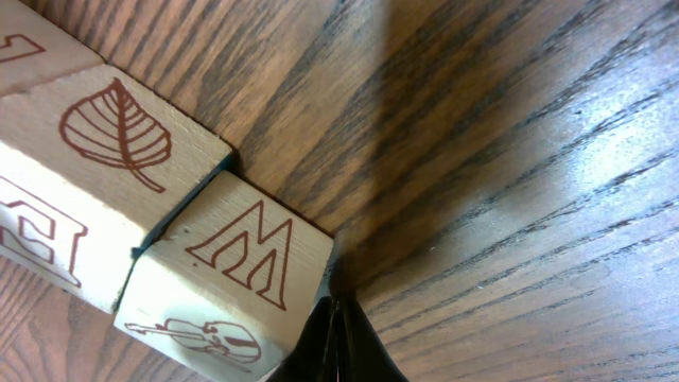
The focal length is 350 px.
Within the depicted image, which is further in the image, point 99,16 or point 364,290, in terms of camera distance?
point 364,290

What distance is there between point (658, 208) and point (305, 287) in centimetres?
6.6

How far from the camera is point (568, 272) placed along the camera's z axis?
73 millimetres

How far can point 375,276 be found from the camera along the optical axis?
0.088m

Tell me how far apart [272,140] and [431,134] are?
32 millimetres

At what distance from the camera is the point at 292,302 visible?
0.067 meters

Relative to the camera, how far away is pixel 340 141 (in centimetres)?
6.8

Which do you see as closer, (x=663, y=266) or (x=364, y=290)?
(x=663, y=266)

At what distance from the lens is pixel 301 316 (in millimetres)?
66

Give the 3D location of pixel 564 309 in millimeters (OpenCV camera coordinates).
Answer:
(53, 28, 79)

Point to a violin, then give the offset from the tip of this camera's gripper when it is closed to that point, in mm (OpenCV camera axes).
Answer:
[228, 278], offset (-20, -18, -31)

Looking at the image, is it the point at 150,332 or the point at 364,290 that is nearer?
the point at 150,332

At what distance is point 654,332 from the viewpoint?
77 millimetres

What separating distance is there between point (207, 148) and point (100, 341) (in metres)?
0.141

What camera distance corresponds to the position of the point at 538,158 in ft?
0.199

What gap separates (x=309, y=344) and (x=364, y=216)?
2.9 cm

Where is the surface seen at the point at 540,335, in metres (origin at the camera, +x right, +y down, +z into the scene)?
(0.051, 0.037, 0.086)

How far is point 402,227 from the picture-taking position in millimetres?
76

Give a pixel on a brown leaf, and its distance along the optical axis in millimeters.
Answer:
[101, 149], 60 millimeters
